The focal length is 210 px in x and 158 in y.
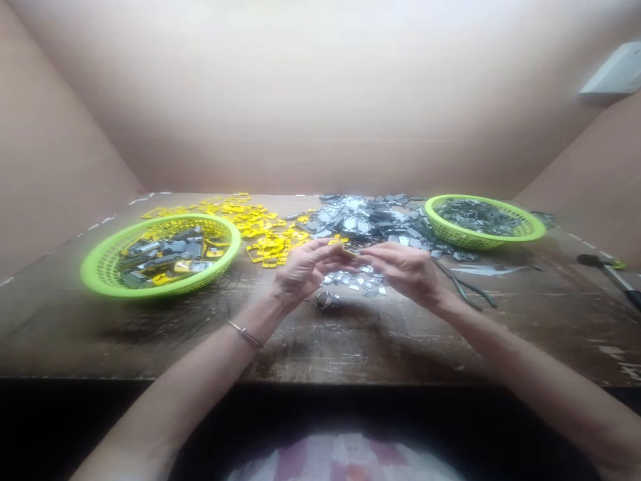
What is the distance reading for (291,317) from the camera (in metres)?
0.322

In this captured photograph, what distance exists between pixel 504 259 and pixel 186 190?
0.882 m

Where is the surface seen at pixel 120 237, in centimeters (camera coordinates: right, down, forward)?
(-35.8, -0.7, 36.8)

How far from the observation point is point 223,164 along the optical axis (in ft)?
2.037

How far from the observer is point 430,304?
9.44 inches

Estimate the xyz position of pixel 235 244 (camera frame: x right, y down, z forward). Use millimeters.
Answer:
(-145, 8, 353)

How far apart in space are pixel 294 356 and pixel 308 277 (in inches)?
5.68

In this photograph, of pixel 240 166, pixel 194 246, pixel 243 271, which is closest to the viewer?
pixel 194 246

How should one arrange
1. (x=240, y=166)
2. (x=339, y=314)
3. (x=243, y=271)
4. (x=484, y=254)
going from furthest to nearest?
(x=240, y=166) > (x=484, y=254) > (x=243, y=271) > (x=339, y=314)

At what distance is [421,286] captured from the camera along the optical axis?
0.237 m

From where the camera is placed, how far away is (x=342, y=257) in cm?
31.4

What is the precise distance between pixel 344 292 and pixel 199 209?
49.3 centimetres

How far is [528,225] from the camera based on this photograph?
18.22 inches

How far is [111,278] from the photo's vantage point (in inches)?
12.57

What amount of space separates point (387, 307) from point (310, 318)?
12.8 cm

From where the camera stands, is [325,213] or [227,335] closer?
[227,335]

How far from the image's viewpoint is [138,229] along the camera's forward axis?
1.280 ft

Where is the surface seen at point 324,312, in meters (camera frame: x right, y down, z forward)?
(0.006, 0.151, 0.334)

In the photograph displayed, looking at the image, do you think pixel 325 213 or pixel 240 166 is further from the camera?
pixel 240 166

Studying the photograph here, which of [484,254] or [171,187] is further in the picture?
[171,187]

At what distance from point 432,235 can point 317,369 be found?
42.3 cm

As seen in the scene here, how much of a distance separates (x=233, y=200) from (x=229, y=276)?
0.360 metres

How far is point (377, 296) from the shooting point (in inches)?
14.33
